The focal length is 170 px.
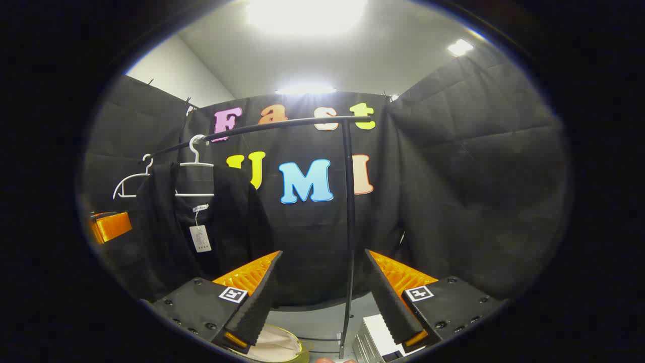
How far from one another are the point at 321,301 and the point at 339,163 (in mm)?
1224

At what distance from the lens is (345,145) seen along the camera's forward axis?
0.326 meters

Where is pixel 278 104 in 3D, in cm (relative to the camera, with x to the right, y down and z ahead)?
(-36.6, -73.5, 110.6)

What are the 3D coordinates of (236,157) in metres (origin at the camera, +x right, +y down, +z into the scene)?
(-0.633, -0.231, 1.027)

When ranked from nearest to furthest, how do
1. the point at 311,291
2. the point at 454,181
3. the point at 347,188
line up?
the point at 347,188, the point at 454,181, the point at 311,291

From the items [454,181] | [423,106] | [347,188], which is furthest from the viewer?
[423,106]

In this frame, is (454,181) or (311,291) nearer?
(454,181)

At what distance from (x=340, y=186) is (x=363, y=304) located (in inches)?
43.72

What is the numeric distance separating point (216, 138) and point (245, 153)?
75.3cm

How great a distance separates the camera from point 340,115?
3.657ft

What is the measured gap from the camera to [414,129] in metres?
0.859

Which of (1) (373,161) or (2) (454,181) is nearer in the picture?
(2) (454,181)

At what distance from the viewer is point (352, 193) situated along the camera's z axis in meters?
0.336

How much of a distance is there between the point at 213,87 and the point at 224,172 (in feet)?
10.056

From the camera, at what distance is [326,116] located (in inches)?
43.56

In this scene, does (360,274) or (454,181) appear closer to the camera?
(454,181)

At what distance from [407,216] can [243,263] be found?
3.098 feet

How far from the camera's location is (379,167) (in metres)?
1.067

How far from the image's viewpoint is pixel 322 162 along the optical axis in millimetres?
1051

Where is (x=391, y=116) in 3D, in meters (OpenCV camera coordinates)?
(0.535, -0.620, 1.088)

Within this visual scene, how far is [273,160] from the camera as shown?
103.6 cm

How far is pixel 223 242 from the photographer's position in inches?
15.01

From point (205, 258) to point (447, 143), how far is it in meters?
1.120
